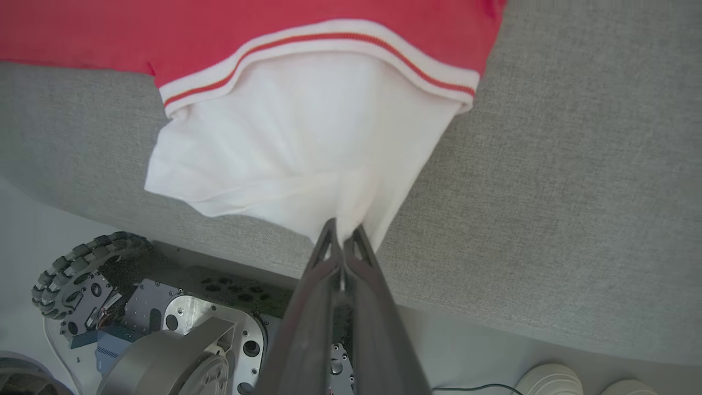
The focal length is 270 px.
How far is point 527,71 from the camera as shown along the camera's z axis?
132 millimetres

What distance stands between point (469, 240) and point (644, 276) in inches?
3.86

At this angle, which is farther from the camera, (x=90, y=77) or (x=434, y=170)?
(x=90, y=77)

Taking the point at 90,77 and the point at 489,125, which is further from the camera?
the point at 90,77

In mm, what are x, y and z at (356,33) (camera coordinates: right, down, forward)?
(2, -78, 113)

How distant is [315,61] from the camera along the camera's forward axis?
0.123 m

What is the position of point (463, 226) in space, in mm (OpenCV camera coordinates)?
(63, 5, 153)

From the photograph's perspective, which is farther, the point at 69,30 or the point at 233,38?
the point at 69,30

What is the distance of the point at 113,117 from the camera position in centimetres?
17.7

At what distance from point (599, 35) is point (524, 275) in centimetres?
12.7

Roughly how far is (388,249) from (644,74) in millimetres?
157

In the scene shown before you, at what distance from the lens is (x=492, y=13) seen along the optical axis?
128 millimetres

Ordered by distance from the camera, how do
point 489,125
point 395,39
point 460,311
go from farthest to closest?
point 460,311, point 489,125, point 395,39

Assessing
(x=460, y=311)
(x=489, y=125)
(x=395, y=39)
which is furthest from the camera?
(x=460, y=311)

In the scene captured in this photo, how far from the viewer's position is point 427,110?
12.9cm

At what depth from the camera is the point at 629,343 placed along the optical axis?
15.2 centimetres

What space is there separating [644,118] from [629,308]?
0.343 feet

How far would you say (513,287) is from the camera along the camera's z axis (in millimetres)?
155

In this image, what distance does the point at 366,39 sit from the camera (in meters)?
0.114

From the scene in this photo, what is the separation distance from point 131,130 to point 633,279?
0.322 meters

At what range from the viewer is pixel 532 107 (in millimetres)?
135

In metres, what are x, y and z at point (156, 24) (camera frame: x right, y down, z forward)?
(-0.115, -0.114, 0.151)

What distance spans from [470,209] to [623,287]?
0.097 meters
